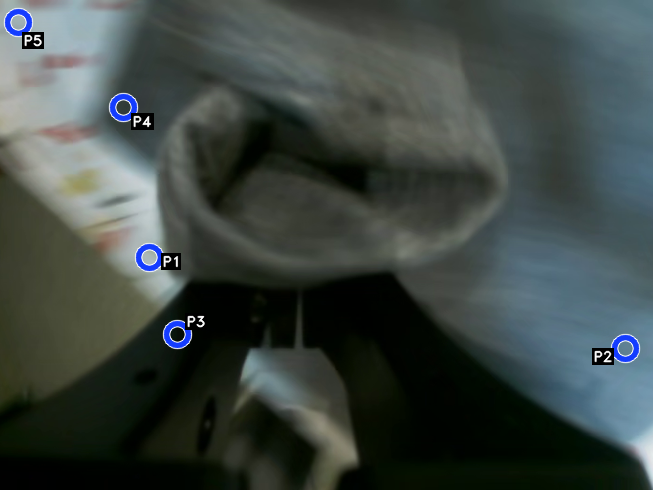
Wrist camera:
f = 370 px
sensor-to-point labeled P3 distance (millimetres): 65
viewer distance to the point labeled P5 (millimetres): 164
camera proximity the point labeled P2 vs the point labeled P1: point labeled P2
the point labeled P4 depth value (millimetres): 160
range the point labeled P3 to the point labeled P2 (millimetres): 135
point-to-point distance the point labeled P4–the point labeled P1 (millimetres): 70
